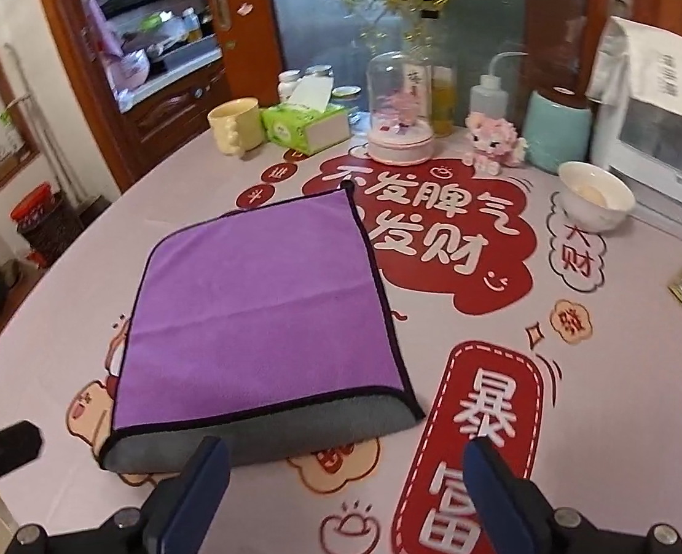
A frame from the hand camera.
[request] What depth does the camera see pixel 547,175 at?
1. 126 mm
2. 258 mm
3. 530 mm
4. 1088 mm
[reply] 3. 530 mm
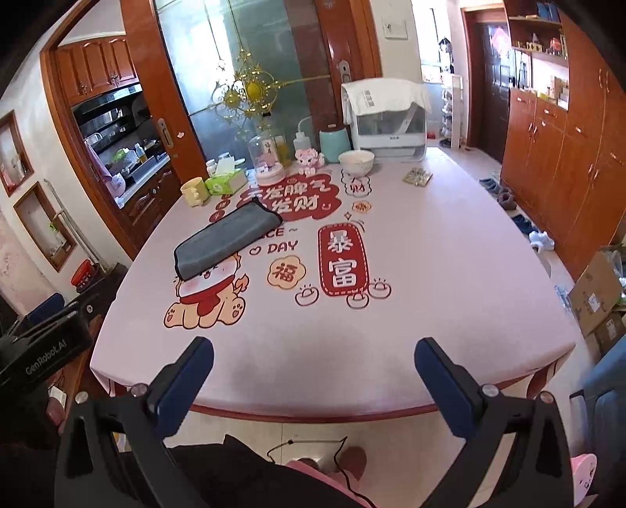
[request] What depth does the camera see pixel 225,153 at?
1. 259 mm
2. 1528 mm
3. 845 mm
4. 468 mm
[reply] 3. 845 mm
